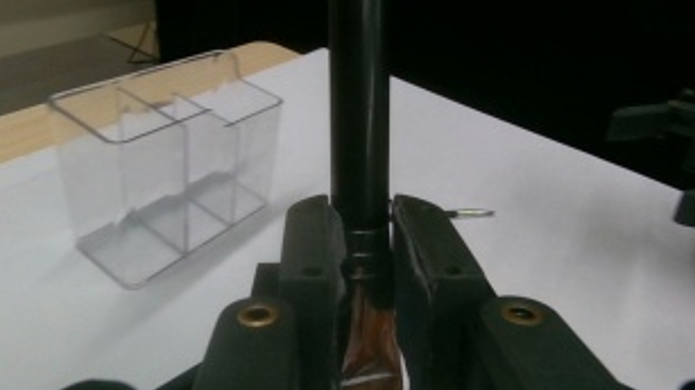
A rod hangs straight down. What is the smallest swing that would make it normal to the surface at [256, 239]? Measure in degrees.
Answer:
0
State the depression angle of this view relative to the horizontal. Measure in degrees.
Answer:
36
